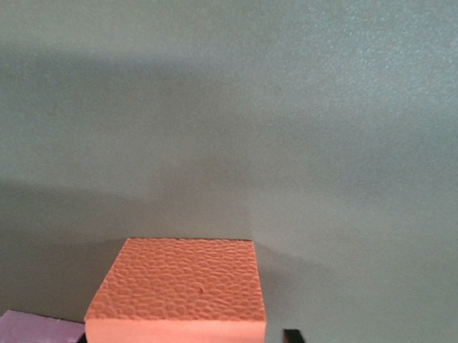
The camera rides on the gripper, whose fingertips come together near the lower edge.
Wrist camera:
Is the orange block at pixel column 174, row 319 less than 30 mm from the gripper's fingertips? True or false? false
